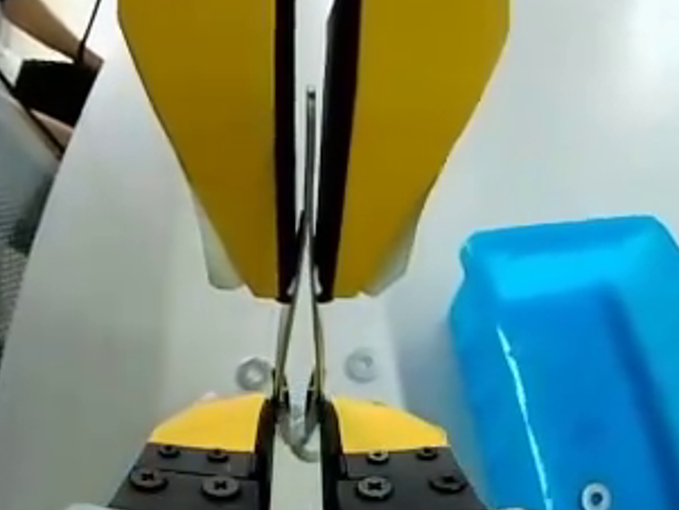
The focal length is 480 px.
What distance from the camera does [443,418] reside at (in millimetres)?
199

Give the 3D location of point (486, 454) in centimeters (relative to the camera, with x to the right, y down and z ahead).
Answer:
(6.3, 8.6, 18.5)

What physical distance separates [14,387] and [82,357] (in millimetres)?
39

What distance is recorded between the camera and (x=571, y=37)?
0.45 m

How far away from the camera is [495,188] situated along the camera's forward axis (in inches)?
11.37

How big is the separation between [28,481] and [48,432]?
0.03 meters

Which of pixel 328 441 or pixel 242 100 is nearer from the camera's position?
pixel 242 100

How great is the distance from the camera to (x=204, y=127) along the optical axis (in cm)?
5.7

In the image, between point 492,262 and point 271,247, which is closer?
point 271,247

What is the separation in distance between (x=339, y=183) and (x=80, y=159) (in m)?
0.28

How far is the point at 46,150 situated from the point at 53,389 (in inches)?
6.62

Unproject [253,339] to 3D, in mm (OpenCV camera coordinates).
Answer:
(-39, 39, 215)

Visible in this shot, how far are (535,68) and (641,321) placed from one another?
27.0cm

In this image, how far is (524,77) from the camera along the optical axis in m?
0.38

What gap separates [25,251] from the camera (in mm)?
248

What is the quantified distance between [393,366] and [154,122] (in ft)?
0.74

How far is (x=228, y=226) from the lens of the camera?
0.208 feet

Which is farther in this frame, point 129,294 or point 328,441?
point 129,294

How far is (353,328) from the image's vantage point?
0.732 ft

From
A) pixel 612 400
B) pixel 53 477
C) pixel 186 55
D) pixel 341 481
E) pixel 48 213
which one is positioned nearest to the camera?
pixel 186 55

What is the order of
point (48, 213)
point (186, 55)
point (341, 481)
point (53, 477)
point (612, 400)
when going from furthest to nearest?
point (48, 213), point (612, 400), point (53, 477), point (341, 481), point (186, 55)

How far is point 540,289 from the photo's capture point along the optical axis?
0.746 ft

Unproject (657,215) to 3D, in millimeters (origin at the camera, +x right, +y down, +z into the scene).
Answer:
(229, -19, 287)
